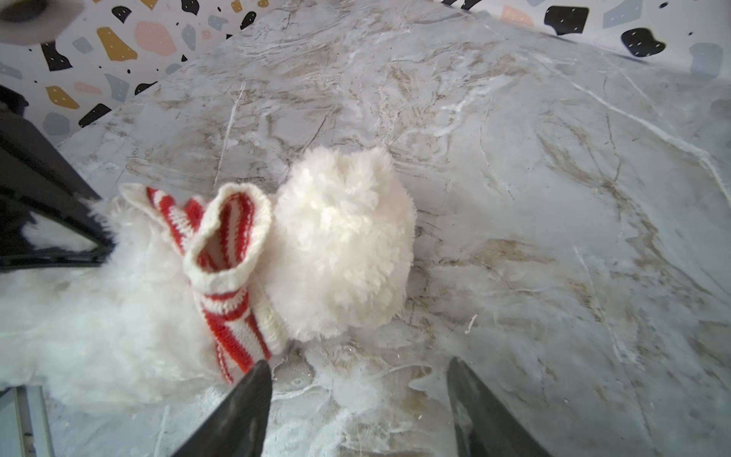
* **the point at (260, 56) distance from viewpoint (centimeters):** 45.8
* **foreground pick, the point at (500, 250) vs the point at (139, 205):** point at (139, 205)
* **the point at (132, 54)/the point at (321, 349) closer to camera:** point at (321, 349)
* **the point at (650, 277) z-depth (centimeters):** 21.0
